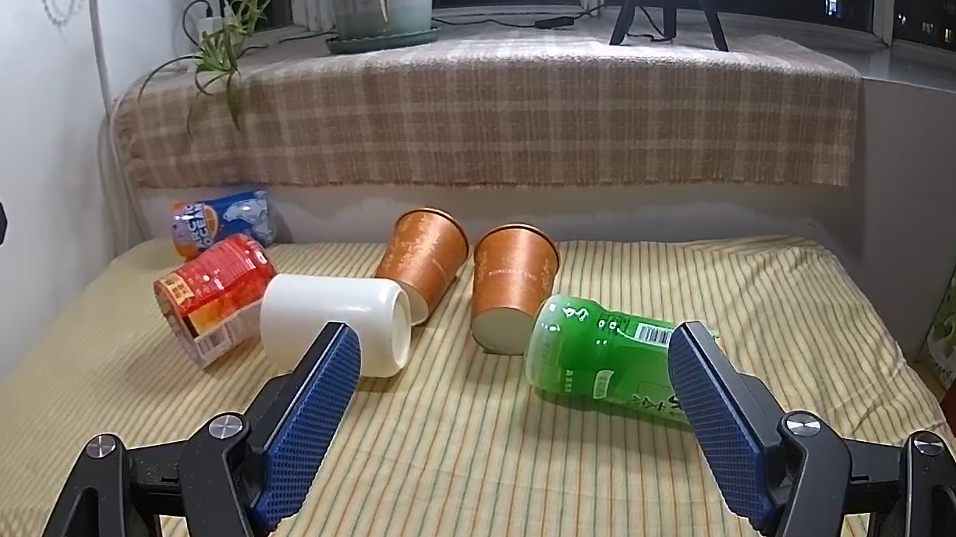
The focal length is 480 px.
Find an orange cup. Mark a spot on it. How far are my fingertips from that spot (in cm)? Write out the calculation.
Where the fingertips would meet: at (519, 332), depth ≈ 12.9 cm
Orange cup: at (517, 260), depth ≈ 35.4 cm
Ahead = object depth - fingertip depth = 35.4 - 12.9 = 22.5 cm
Right of the fingertips ≈ 0.1 cm
Down from the fingertips ≈ 0.8 cm
Total distance = sqrt(ahead^2 + right^2 + down^2) = sqrt(22.5^2 + 0.1^2 + 0.8^2) = 22.5 cm
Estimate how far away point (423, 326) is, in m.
0.374
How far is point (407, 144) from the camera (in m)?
0.475
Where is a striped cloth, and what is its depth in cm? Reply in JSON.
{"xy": [483, 535], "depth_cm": 21.0}
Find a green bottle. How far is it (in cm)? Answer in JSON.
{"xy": [586, 351], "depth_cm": 27.3}
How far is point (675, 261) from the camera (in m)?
0.440
